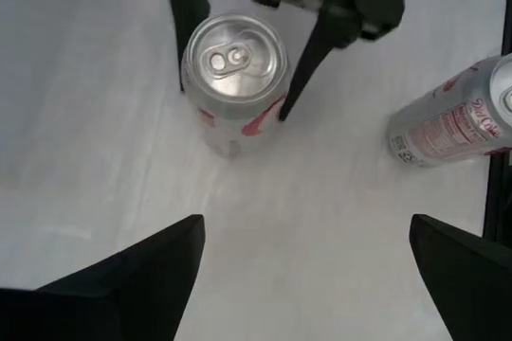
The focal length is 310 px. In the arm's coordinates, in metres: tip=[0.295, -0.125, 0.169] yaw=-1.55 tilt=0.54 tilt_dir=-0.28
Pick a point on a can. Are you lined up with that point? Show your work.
Can: pixel (497, 105)
Spot straight below the gripper: (255, 225)
Offset right in the picture ≈ 0.141 m
Offset up in the picture ≈ 0.074 m
Picture right, in the arm's axes = (cos(yaw), sin(yaw)) = (cos(-1.55), sin(-1.55)) = (0.021, -1.000)
Picture up, in the arm's axes = (-sin(yaw), cos(yaw)) = (1.000, 0.021)
Move = offset right × picture right + offset up × picture up = 0.141 × (0.021, -1.000) + 0.074 × (1.000, 0.021) = (0.077, -0.139) m
Target = tip + move = (0.295, -0.125) + (0.077, -0.139) = (0.372, -0.264) m
Length of the move = √(0.077² + (-0.139)²) = 0.159 m
Lined up (within 0.02 m)? 0.159 ≥ 0.02, so no
